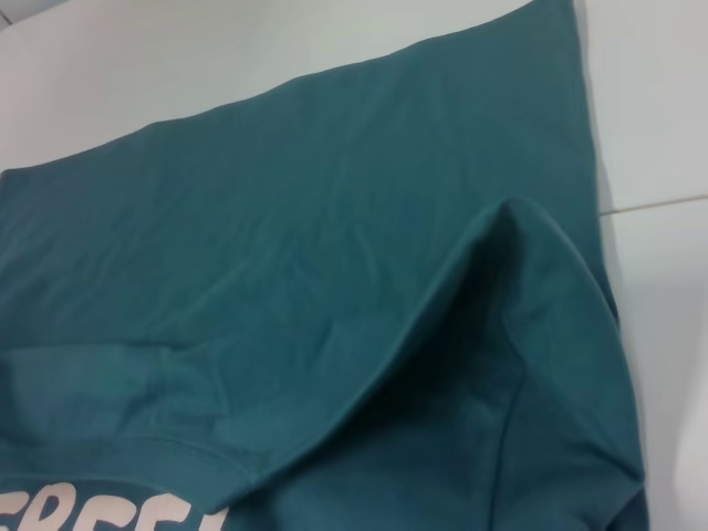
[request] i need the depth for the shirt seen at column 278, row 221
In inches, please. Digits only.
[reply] 17.2
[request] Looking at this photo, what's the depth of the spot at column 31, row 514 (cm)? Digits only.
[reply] 36.1
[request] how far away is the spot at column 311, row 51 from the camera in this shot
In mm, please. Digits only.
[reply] 575
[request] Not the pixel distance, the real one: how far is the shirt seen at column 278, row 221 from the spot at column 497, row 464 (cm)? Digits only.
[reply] 22.8
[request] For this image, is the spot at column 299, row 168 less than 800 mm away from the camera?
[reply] yes
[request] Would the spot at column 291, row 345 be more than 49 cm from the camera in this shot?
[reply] no
